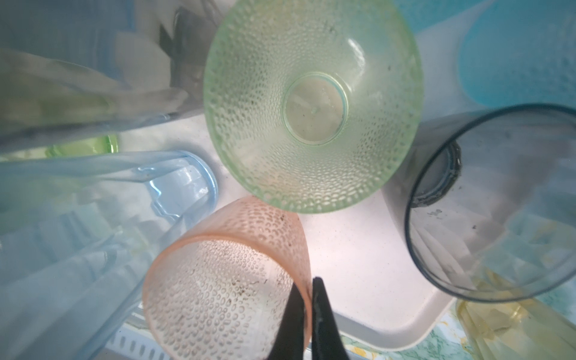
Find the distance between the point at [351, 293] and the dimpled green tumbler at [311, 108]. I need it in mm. 153
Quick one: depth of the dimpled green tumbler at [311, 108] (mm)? 145
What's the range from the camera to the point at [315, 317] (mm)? 70
